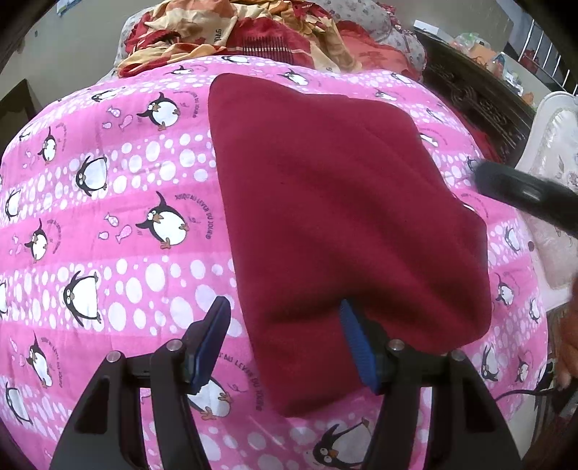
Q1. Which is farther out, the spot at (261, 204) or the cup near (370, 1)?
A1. no cup in view

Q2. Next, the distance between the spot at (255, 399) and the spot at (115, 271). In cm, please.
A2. 15.7

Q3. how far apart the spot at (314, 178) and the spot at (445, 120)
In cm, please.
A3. 42.3

